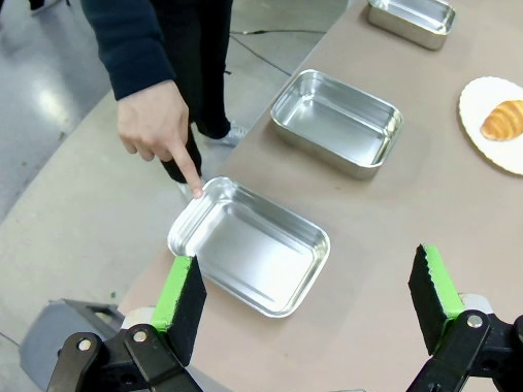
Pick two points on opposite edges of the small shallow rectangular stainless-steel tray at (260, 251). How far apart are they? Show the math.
Actual size: about 13.1 cm
Edge pixels: (223, 287), (273, 203)
Size in the image = sqrt((273 - 223)^2 + (287 - 203)^2) = 98 px
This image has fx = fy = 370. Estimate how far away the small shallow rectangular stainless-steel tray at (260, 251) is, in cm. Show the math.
Depth = focal length * actual size / size in the image = 370 * 13.1 / 98 = 49.5 cm
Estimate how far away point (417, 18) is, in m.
0.77
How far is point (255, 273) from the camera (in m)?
0.48
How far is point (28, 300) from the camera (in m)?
1.26
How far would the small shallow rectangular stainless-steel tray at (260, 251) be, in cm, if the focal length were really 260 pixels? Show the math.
Depth = focal length * actual size / size in the image = 260 * 13.1 / 98 = 34.8 cm
